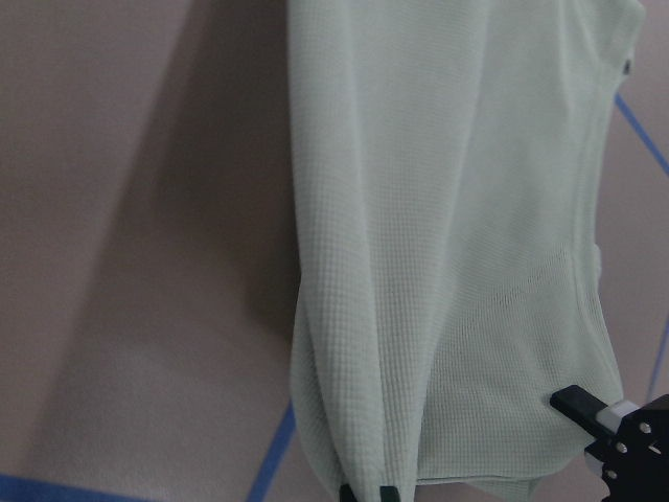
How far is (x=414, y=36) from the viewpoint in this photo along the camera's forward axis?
274mm

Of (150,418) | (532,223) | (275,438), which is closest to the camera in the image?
(150,418)

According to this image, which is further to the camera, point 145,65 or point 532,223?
point 532,223

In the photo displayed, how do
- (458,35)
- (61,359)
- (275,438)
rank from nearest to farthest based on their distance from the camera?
(61,359)
(275,438)
(458,35)

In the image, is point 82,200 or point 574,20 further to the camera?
point 574,20

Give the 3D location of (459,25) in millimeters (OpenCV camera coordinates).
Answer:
(75, -137, 291)

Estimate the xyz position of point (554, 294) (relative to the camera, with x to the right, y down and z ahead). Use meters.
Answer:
(0.154, 0.028, 0.341)

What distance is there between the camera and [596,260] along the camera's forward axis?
0.385 metres

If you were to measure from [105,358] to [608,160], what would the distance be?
0.437 meters

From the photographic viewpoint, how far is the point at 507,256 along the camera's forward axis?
32.8cm

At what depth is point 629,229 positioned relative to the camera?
0.474m

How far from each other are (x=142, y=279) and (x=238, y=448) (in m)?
0.103

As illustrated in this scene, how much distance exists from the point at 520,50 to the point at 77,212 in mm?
306

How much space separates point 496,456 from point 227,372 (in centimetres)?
15.7

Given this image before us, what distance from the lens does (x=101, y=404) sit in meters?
0.216

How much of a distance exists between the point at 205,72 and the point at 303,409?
0.539 ft

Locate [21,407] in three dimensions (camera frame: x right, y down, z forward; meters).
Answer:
(-0.129, 0.063, 0.198)

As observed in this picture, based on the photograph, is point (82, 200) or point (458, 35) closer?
point (82, 200)

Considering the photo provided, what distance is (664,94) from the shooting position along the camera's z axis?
0.494 metres

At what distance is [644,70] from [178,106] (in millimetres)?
456

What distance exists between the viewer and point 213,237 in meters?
0.240

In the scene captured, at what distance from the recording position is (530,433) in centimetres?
28.1

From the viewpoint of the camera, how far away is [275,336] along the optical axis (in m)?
0.262
